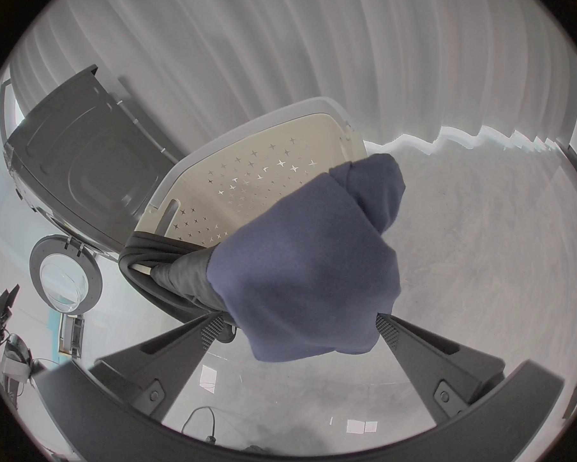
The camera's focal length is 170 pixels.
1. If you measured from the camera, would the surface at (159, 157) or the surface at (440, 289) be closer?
The surface at (440, 289) is closer.
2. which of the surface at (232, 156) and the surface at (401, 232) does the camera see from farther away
The farther one is the surface at (401, 232).
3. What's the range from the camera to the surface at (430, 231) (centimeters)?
About 37.1 cm.
